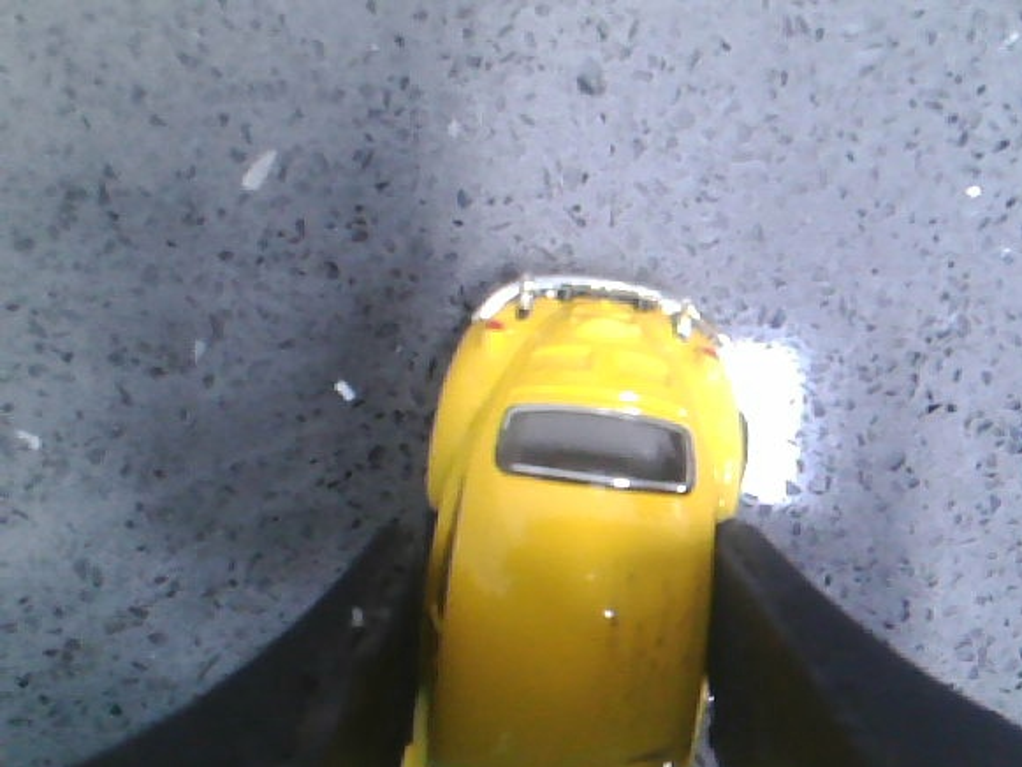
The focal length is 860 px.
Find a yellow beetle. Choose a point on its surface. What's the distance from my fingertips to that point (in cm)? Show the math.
Where the fingertips would meet: at (560, 633), depth ≈ 11.6 cm
Yellow beetle: at (584, 474), depth ≈ 9.9 cm
Ahead = object depth - fingertip depth = 9.9 - 11.6 = -1.7 cm
Right of the fingertips ≈ 0.3 cm
Down from the fingertips ≈ -2.3 cm
Distance = √(ahead² + right² + down²) = √((-1.7)² + 0.3² + (-2.3)²) = 2.9 cm
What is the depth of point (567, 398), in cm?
10.3
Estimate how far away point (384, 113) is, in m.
0.13
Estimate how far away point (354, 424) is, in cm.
13.6
